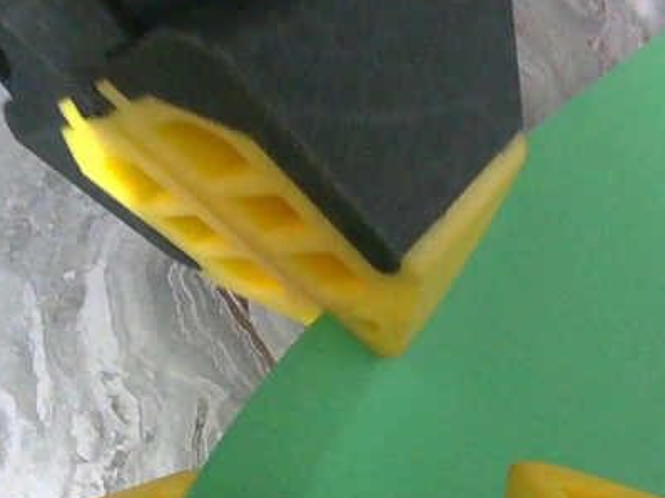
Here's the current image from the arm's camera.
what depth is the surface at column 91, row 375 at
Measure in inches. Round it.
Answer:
It's 6 inches away.
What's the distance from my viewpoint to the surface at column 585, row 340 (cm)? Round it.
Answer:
About 14 centimeters from the camera.
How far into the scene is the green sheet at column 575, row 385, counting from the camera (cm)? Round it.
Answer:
Roughly 13 centimeters.
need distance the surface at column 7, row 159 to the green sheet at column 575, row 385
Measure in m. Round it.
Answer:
It's about 0.15 meters.
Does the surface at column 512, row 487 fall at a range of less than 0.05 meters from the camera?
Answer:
No.
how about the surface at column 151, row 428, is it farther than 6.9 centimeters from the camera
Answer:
Yes.
